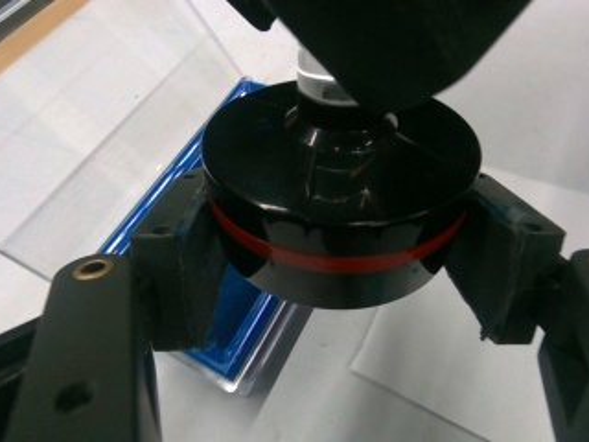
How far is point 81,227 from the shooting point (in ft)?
0.680

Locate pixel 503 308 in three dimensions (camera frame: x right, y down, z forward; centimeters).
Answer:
(3.8, 1.6, 7.0)

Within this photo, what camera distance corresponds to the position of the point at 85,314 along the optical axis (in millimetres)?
58

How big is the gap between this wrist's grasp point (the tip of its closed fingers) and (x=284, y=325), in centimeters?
6.5

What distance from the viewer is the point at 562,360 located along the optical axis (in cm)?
6.2

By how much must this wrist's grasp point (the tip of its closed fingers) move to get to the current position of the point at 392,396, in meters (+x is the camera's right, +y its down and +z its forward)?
(0.024, 0.064, 0.025)

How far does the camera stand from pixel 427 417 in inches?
5.01

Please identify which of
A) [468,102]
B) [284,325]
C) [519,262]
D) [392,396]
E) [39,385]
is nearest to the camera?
[39,385]

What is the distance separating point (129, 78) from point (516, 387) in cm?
28.1

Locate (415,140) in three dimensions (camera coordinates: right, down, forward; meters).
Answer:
(0.024, -0.016, 0.079)

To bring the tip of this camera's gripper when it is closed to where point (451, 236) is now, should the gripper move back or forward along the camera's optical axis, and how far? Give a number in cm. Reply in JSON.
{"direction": "back", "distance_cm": 3.1}

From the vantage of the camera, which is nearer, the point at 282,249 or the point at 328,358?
the point at 282,249

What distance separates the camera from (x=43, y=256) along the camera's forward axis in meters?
0.202

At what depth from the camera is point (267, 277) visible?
74 mm

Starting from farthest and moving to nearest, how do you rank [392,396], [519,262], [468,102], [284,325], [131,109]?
[131,109], [468,102], [284,325], [392,396], [519,262]

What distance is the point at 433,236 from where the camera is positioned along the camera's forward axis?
69 millimetres

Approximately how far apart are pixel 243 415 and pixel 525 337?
10.3cm

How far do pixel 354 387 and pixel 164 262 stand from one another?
0.095 m

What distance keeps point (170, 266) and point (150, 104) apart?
21.4cm

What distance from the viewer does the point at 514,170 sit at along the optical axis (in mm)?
170

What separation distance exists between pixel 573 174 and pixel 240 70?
191 millimetres

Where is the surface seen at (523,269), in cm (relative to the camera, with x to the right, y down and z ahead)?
(4.0, 0.8, 6.8)

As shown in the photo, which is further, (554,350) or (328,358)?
(328,358)

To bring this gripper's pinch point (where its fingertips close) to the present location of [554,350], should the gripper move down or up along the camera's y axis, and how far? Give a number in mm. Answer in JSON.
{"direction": "down", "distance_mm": 26}

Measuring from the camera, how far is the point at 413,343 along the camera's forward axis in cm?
14.0

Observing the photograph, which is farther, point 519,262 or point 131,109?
point 131,109
